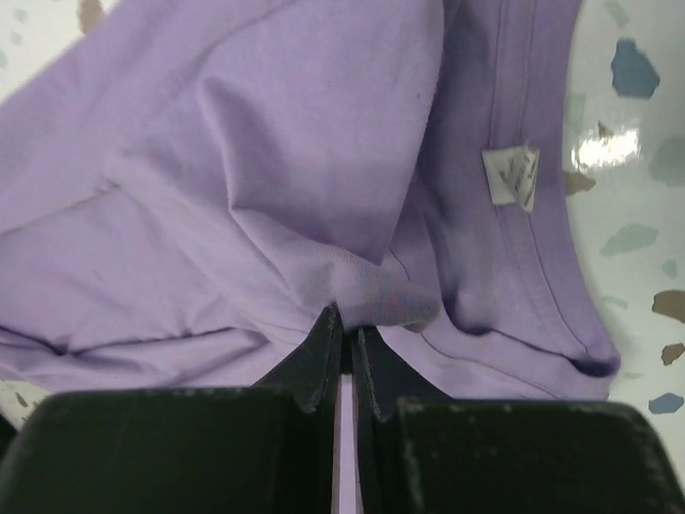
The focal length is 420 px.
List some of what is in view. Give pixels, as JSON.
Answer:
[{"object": "neck band", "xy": [535, 246]}]

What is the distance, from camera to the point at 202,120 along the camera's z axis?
19.3 cm

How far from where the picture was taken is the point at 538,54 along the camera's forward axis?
5.87 inches

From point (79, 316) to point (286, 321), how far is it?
0.22m

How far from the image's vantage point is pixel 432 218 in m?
0.19

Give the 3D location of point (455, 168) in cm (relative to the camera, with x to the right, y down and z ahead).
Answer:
(4.4, -4.0, 17.7)

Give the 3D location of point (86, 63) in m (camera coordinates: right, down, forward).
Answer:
(-0.132, -0.099, 0.206)

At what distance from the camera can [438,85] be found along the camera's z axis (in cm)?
16.4

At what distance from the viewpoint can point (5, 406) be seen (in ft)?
1.66

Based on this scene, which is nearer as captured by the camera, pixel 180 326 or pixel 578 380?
pixel 578 380

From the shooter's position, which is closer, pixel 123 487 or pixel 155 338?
pixel 123 487

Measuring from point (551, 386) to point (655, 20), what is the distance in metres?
0.16

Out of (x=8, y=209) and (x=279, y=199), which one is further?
(x=8, y=209)

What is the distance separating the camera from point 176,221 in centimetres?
22.3

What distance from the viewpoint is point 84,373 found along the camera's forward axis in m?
0.35

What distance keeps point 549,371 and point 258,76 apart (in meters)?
0.19

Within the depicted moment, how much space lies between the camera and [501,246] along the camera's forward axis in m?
0.19

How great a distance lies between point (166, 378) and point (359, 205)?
0.24 metres
